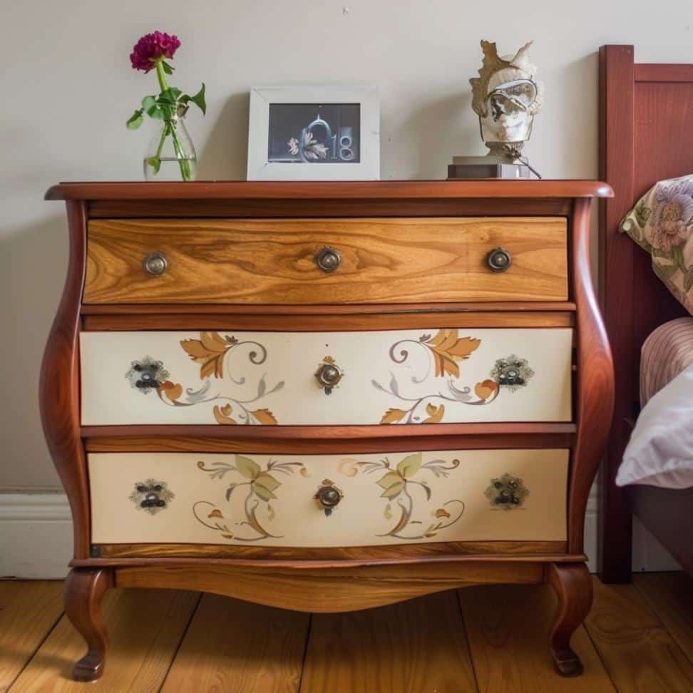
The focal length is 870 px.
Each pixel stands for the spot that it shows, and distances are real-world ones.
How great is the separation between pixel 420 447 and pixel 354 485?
4.7 inches

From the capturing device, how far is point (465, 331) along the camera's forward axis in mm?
1331

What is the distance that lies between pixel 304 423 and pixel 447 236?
360 millimetres

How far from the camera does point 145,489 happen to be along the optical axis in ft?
4.53

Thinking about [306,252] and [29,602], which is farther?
[29,602]

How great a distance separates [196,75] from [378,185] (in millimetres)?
669

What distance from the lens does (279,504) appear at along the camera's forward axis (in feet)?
4.47

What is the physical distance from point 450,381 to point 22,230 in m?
0.99

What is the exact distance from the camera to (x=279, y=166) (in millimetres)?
1705

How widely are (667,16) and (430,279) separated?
0.87m

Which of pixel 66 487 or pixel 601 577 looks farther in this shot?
pixel 601 577

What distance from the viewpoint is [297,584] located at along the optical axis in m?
1.40

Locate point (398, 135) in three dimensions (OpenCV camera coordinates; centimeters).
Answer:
(10, -43, 176)

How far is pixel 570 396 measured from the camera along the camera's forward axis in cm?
135

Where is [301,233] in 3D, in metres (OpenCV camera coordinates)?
(-0.07, -0.17, 1.31)

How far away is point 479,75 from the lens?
172 cm

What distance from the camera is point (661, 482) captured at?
1053mm

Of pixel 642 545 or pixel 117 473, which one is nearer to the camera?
pixel 117 473

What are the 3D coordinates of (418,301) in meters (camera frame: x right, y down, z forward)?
(0.11, -0.07, 1.32)

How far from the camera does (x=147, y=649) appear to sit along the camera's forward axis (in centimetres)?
155

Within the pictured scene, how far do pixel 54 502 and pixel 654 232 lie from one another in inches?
52.4
